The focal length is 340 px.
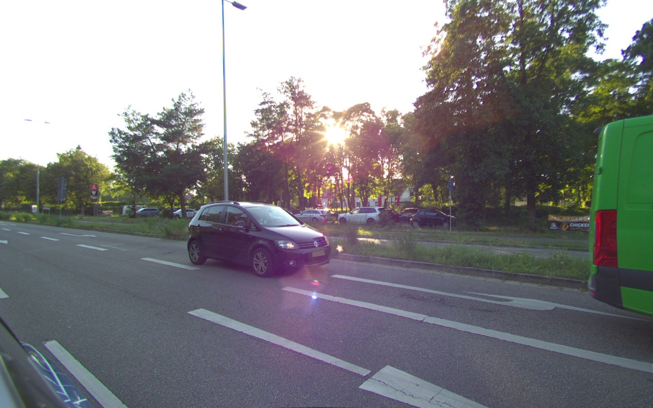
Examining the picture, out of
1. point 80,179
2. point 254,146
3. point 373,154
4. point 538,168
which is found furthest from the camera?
point 80,179

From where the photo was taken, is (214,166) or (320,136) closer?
(320,136)

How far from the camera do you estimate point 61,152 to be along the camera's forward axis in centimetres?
6802

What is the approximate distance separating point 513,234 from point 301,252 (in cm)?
1747

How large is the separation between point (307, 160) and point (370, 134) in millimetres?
8822

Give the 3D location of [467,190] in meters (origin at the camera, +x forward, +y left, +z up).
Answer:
(23.85, -10.29, 0.82)

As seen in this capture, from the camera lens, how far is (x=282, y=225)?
25.4ft

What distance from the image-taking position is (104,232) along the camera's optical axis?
20639 mm

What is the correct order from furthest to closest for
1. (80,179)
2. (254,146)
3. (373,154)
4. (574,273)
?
(80,179), (254,146), (373,154), (574,273)

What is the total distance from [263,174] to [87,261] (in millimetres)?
49036

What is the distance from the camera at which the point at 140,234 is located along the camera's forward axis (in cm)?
1746

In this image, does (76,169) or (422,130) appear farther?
(76,169)

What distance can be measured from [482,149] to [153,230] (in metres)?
18.0

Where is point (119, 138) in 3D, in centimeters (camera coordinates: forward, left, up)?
(3640, 2164, 671)

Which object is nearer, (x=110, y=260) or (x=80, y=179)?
(x=110, y=260)

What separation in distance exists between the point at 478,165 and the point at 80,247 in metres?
20.3

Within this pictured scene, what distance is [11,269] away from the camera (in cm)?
852

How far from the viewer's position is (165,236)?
1586cm

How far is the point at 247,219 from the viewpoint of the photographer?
295 inches

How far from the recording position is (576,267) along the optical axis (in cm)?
648

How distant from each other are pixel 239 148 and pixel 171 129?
59.0 ft

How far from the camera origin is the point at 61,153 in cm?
6799

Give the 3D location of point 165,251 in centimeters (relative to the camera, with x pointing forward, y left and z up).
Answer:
(1156, 531, -161)
